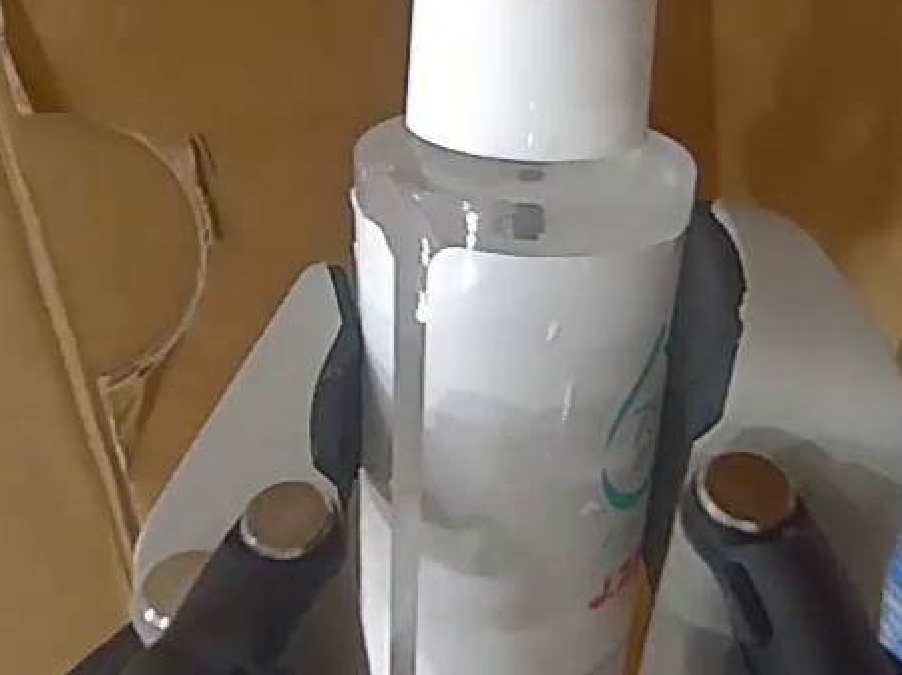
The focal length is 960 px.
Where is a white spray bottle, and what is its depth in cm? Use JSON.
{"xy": [522, 204], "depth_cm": 10.3}
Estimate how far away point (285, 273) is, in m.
0.186
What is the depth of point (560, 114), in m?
0.102
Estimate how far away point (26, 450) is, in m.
0.175
